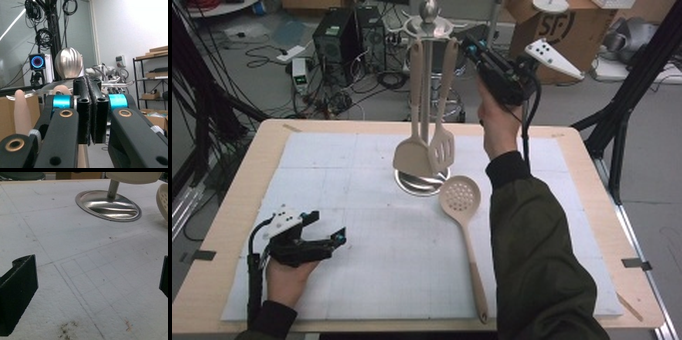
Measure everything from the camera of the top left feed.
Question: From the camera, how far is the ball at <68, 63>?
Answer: Approximately 16.6 centimeters

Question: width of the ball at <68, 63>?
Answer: Approximately 3.1 centimeters

